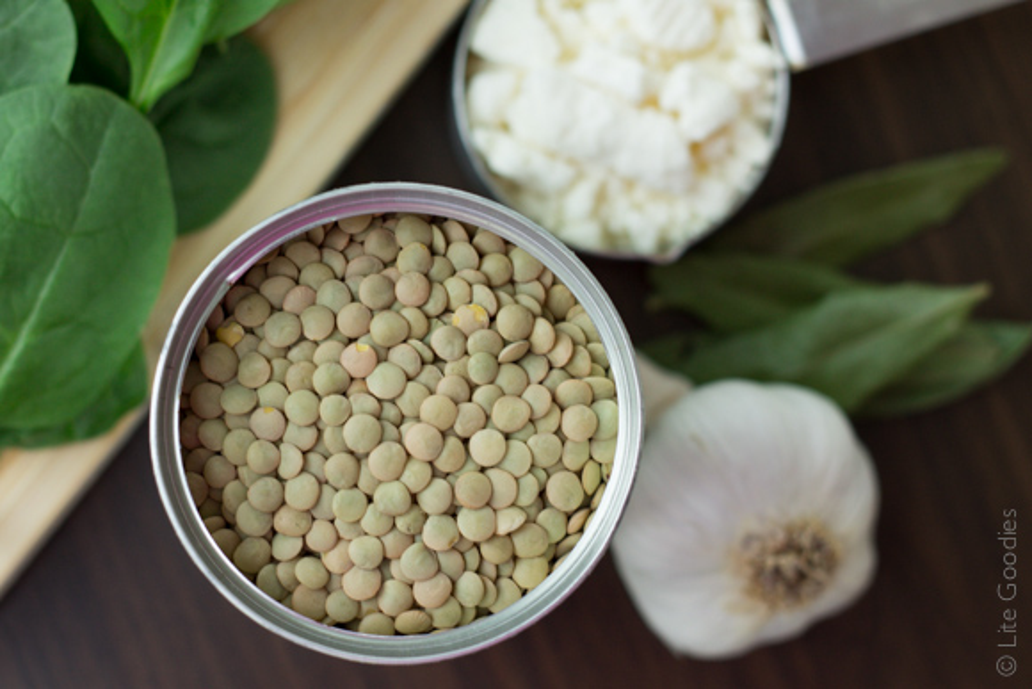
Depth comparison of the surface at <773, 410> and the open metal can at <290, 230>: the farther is the surface at <773, 410>.
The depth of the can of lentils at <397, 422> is 19.3 centimetres.
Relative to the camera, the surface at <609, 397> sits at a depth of 19.4 centimetres.
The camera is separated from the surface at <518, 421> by 19.2 centimetres.
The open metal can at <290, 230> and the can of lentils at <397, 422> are 3.4 centimetres apart.
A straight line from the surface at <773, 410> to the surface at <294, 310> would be 10.3 centimetres long.
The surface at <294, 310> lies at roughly 19.2 centimetres from the camera.
